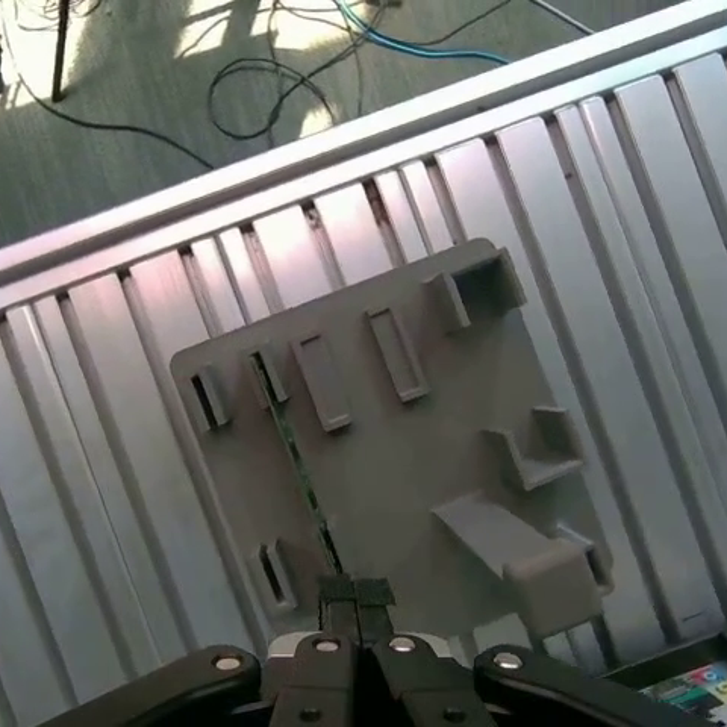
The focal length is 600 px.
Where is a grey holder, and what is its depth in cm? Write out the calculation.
Location: (412, 394)
Endpoints: (331, 294), (457, 633)
Size in the image = √((457 − 331)² + (633 − 294)²) = 362 px
Physical size ≈ 21.6 cm
Depth = focal length × physical size / size in the image = 600 × 21.6 / 362 = 35.8 cm
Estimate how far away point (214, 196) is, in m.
0.364
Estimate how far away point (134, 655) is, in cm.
35.9
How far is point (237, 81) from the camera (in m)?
1.198
